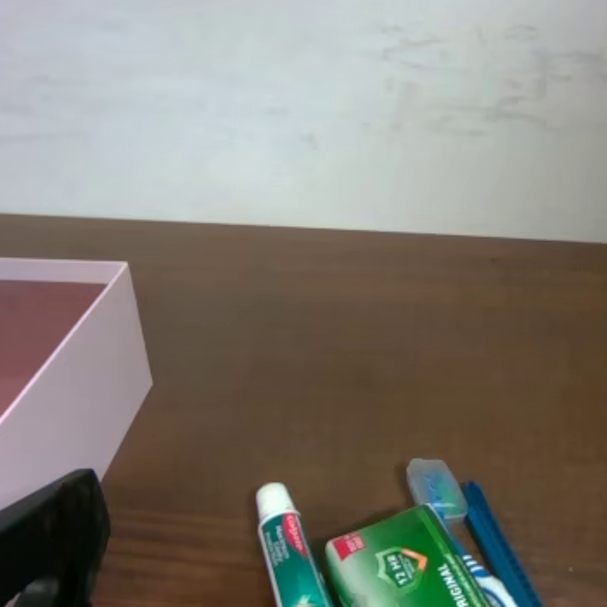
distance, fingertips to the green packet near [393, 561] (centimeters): 17
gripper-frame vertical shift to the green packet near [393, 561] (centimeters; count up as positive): -13
